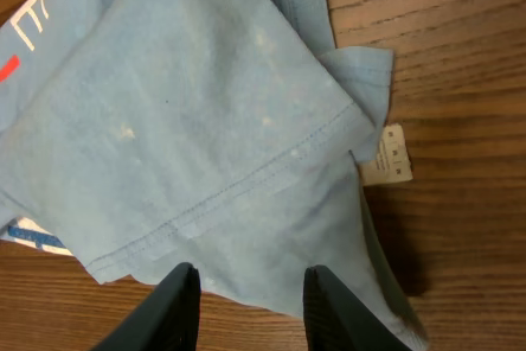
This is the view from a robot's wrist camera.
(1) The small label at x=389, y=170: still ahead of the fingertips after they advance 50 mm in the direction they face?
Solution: Yes.
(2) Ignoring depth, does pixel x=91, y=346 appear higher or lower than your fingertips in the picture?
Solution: Lower.
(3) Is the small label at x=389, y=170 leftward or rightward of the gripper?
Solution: Right.
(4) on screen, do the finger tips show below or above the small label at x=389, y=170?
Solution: Below.
